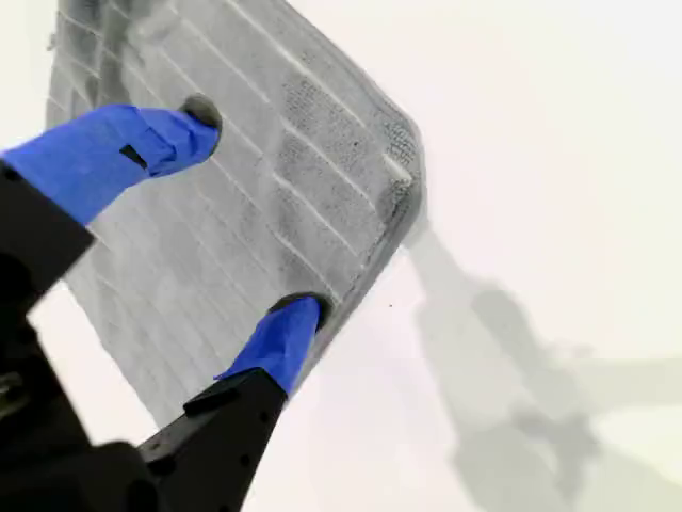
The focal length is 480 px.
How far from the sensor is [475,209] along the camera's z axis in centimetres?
17.2

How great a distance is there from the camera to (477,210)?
0.563 ft

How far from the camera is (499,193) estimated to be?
0.544 ft

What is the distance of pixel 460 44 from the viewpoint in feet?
0.527

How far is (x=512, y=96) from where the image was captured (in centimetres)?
15.6

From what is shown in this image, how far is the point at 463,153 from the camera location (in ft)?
0.556

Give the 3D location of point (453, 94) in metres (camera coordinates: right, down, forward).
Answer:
(0.037, -0.055, 0.166)

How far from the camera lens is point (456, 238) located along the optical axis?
179mm

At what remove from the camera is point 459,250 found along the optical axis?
0.180 m

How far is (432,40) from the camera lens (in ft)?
0.544

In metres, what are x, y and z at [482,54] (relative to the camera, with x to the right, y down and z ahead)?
(0.045, -0.065, 0.158)

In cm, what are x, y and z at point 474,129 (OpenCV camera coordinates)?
(4.4, -4.3, 16.5)
